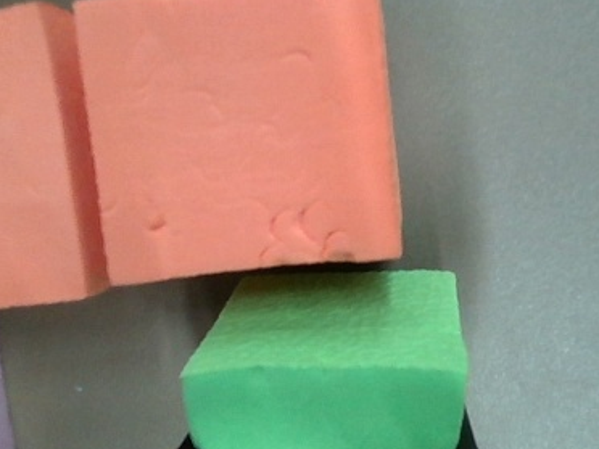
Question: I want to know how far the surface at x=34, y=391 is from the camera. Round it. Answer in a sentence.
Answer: I'd say 21 cm.

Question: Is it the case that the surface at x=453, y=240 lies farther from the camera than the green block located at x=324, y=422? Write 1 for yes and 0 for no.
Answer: 1

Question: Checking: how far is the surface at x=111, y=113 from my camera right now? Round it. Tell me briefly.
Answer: Around 13 cm.

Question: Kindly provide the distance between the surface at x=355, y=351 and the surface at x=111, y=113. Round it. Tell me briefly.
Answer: Looks like 7 cm.

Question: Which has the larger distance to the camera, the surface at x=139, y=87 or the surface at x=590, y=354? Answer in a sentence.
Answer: That would be the surface at x=590, y=354.

